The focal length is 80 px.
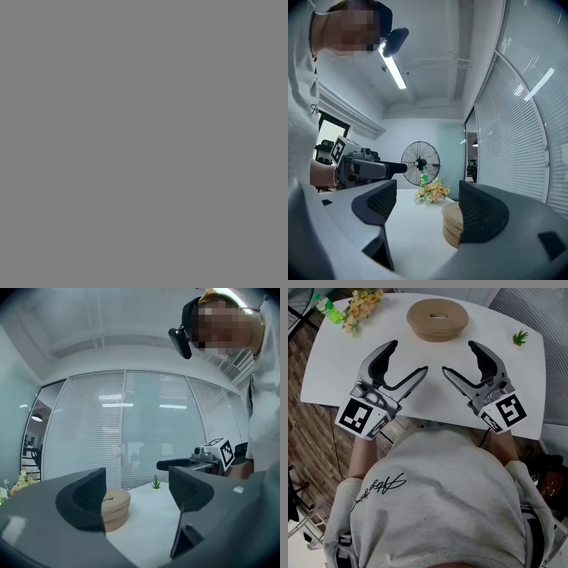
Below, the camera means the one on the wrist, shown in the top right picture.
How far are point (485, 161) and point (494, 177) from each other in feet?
0.98

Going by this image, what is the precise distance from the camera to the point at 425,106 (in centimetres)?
283.9

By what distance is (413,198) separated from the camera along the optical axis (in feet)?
1.68

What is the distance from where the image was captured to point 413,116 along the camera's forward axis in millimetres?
2779

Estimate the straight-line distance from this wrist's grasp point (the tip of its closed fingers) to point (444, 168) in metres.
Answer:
2.18

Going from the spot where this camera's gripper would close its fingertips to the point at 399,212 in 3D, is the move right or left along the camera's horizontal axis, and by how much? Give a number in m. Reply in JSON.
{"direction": "left", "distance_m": 0.132}

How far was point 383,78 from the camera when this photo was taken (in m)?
2.02

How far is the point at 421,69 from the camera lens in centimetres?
185.5

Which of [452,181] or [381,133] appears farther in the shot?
[381,133]

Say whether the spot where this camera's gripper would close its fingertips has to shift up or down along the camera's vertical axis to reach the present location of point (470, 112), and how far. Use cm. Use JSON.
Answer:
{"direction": "up", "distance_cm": 70.4}

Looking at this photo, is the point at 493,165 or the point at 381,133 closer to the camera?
the point at 493,165

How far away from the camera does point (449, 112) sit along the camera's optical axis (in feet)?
8.63

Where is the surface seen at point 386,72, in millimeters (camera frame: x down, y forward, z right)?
(-1941, 1834, -1190)

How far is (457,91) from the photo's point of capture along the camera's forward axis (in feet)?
8.23

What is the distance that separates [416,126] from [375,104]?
5.774 ft

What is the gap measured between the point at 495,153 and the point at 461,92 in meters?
2.49

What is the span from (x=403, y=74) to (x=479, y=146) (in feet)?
8.50

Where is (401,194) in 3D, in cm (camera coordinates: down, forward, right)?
(42.4, 55.8, -20.6)

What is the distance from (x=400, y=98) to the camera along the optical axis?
2870mm

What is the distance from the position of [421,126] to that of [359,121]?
1962mm

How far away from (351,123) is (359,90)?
1012mm

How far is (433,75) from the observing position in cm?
204.1

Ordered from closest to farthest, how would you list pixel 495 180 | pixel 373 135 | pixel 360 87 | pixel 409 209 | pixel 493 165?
1. pixel 409 209
2. pixel 495 180
3. pixel 493 165
4. pixel 360 87
5. pixel 373 135

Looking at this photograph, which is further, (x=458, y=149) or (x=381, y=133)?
(x=381, y=133)

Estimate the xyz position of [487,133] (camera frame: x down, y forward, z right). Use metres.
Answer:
(-0.093, 1.052, 0.869)

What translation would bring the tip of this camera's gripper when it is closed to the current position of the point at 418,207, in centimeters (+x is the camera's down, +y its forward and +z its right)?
(34.1, 29.7, -4.4)

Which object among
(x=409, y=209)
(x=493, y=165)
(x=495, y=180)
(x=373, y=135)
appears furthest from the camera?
(x=373, y=135)
